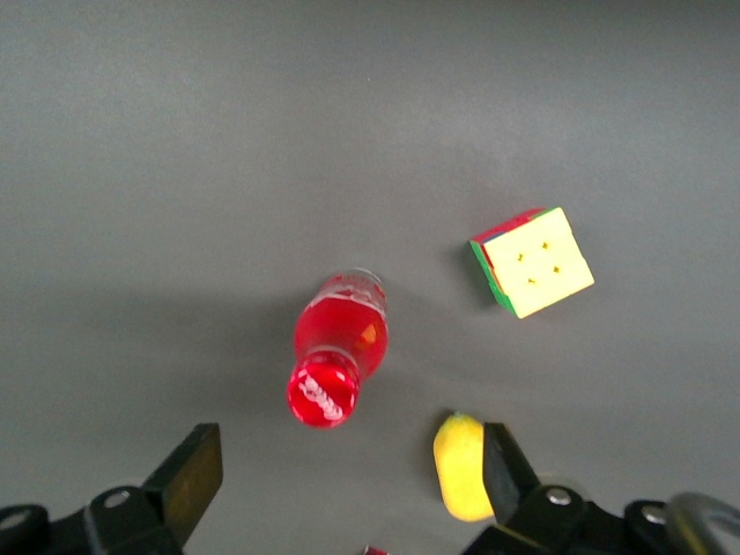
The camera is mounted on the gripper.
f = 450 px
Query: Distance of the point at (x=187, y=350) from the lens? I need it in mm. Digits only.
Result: 362
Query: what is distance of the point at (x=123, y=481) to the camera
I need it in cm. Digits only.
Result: 38.0
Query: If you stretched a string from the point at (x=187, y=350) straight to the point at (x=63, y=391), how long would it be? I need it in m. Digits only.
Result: 0.114
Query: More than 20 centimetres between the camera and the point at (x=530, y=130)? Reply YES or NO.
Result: YES
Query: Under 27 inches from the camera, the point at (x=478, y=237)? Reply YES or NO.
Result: YES
